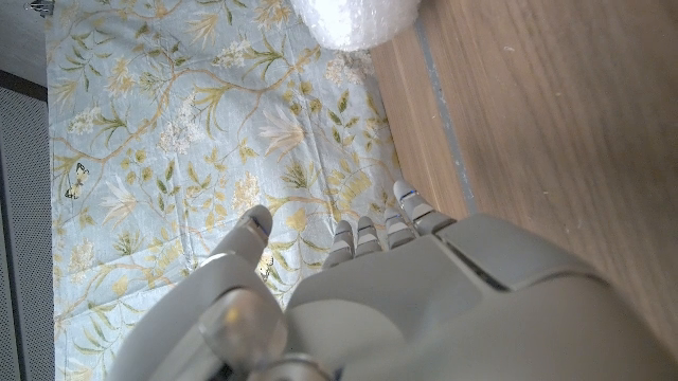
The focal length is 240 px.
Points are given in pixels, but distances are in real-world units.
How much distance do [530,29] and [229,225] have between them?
1.692 feet

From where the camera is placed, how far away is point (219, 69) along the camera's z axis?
0.56 metres

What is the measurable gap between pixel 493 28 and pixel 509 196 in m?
0.11

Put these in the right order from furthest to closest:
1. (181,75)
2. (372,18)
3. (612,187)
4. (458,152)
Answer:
(181,75)
(458,152)
(372,18)
(612,187)

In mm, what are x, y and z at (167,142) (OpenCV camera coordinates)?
(-397, -120, 566)

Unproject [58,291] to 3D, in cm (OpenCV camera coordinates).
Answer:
(-63.6, 20.2, 54.6)

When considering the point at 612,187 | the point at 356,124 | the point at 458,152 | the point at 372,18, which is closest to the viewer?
the point at 612,187

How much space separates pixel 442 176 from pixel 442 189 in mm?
20

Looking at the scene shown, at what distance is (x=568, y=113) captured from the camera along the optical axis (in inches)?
4.85

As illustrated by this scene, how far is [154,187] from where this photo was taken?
556 mm

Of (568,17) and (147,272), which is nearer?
(568,17)

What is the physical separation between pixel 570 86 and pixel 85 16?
3.705 ft

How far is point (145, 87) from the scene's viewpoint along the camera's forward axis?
0.60m

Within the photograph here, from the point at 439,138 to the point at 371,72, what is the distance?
0.31m

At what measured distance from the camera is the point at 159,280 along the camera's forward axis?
0.51m

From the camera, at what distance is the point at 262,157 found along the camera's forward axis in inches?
19.55

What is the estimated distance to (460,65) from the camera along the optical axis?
0.20 metres

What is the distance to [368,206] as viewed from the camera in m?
0.46

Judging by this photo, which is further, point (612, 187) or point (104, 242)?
point (104, 242)

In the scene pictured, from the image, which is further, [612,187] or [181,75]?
[181,75]

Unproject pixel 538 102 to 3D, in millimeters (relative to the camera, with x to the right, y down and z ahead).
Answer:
(121, -51, 139)

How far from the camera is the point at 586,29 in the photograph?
0.351 ft

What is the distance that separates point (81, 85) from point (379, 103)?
825 millimetres
